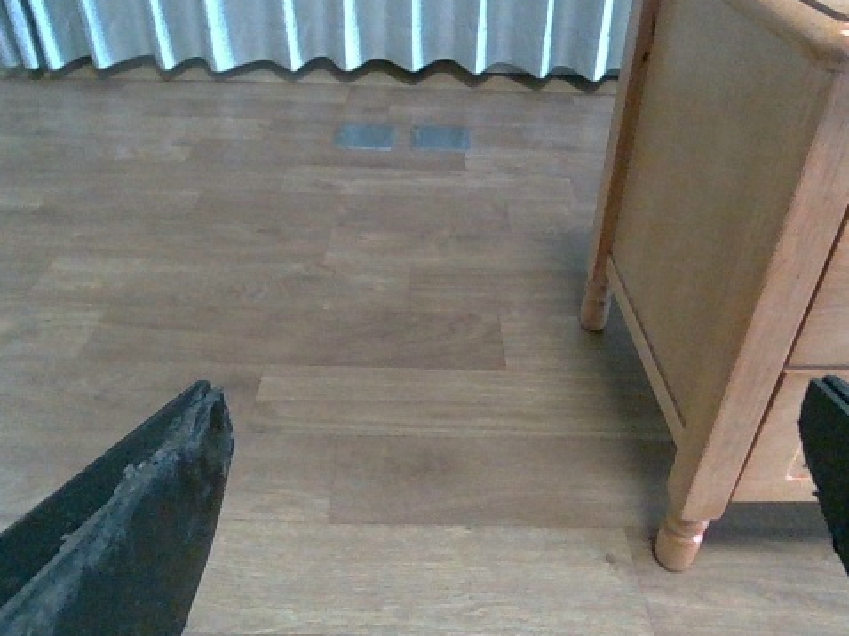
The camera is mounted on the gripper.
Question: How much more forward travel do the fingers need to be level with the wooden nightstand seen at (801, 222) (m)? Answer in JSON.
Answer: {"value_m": 0.324}

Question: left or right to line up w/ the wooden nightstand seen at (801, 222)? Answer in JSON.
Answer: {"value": "right"}

